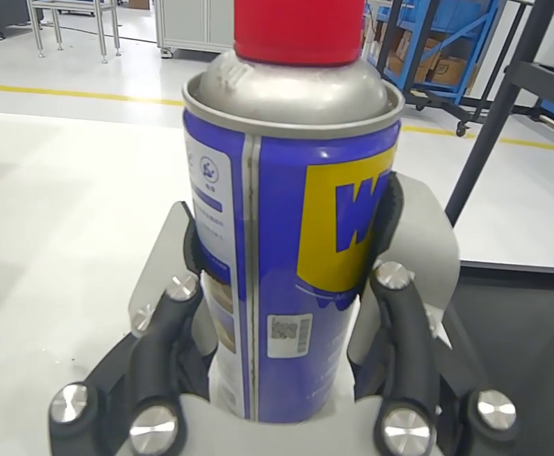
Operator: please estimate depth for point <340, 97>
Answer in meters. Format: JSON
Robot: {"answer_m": 0.072}
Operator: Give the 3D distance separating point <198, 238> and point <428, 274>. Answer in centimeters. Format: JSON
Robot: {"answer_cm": 6.7}
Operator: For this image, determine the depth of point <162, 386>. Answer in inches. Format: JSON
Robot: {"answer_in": 2.5}
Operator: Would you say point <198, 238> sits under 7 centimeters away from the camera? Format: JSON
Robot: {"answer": false}
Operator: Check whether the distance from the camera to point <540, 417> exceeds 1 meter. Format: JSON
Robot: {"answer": false}
